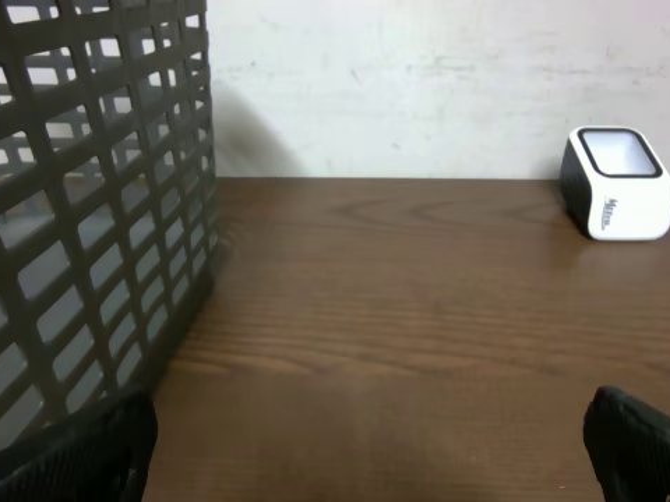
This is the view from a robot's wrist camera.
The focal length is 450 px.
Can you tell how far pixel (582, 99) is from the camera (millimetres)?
Maybe 531 mm.

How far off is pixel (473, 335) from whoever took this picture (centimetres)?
The camera is 34.5 cm from pixel (473, 335).

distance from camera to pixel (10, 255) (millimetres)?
It's roughly 167 mm from the lens.

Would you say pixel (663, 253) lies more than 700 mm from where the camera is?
No

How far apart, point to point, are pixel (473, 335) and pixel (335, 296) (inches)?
Roughly 4.7 in.

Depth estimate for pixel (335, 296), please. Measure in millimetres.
Its depth is about 394 mm.

